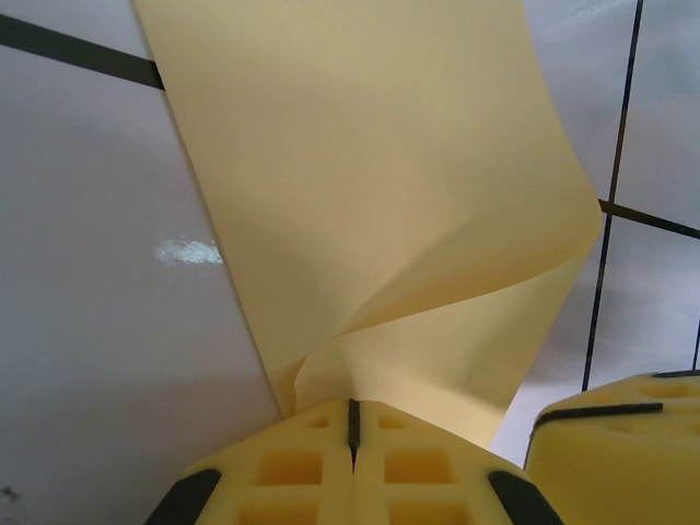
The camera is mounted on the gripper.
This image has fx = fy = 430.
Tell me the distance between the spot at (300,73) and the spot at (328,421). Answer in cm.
approx. 6.6 centimeters
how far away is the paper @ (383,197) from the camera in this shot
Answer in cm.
approx. 9.5 centimeters
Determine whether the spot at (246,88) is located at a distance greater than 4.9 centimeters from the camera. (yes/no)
yes
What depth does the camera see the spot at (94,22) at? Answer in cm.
approx. 6.3 centimeters
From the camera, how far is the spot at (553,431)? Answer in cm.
approx. 8.0 centimeters
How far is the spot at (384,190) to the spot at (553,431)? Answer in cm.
approx. 5.8 centimeters
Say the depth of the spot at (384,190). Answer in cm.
approx. 9.5 centimeters
